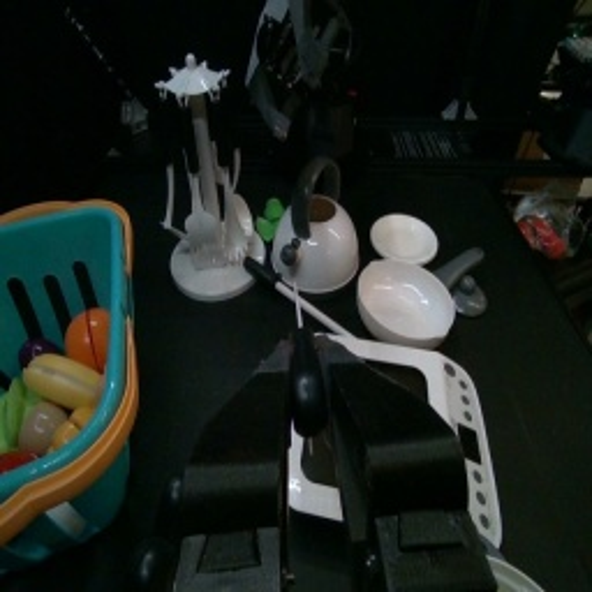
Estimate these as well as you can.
Measured from the camera, the point at (165, 570) is 13.7 cm away.
Measured from the camera, the point at (230, 329) is 43.5 cm away.
Measured from the camera, the point at (428, 563) is 6.6 cm away.
Measured from the camera, the point at (306, 523) is 30.3 cm away.
Measured from the camera, the point at (512, 502) is 31.0 cm away.
Measured from the camera, the point at (507, 477) is 32.4 cm away.
